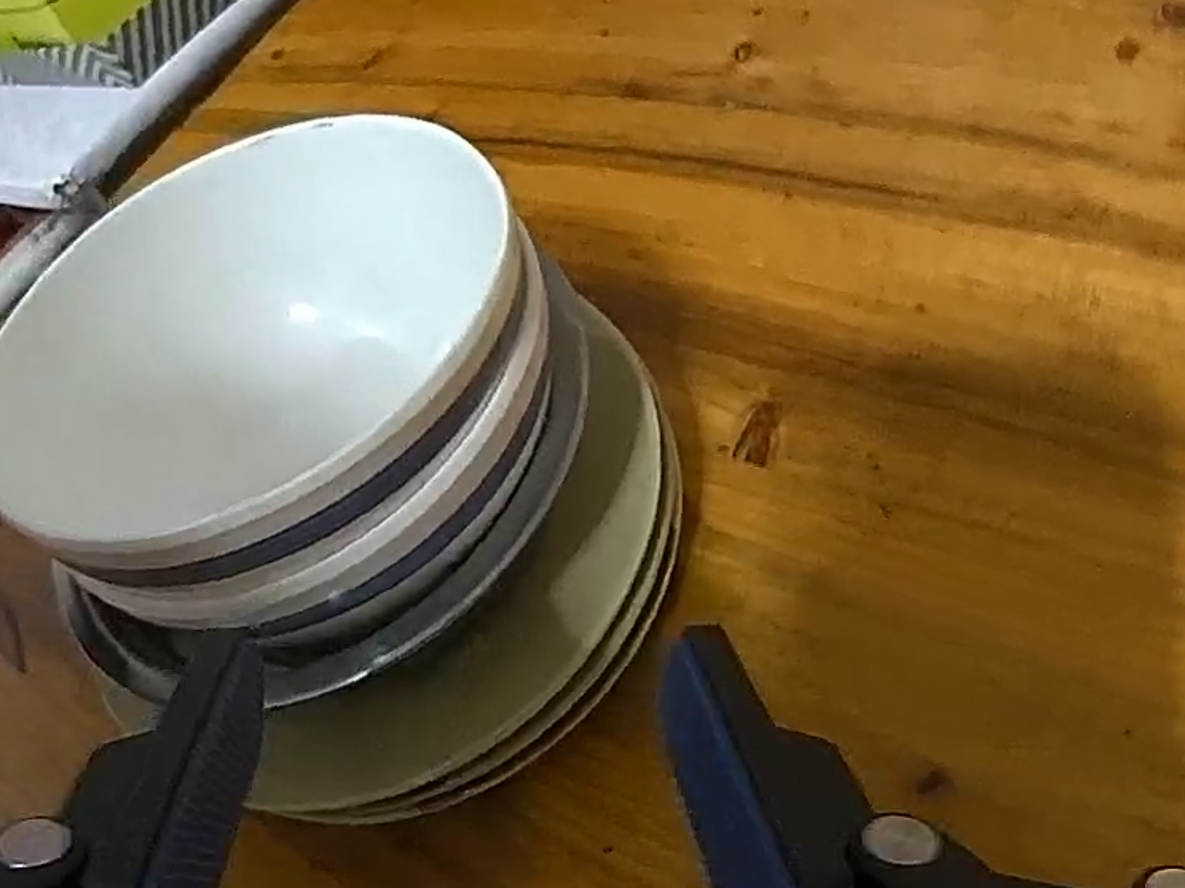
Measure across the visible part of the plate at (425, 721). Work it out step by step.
Real span: about 10.6 cm
Edge pixels: (343, 811), (654, 403)
Span in the image = sqrt((654 - 343)^2 + (811 - 403)^2) = 513 px
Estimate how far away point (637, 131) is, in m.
0.325
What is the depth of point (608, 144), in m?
0.325
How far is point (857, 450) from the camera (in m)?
0.219
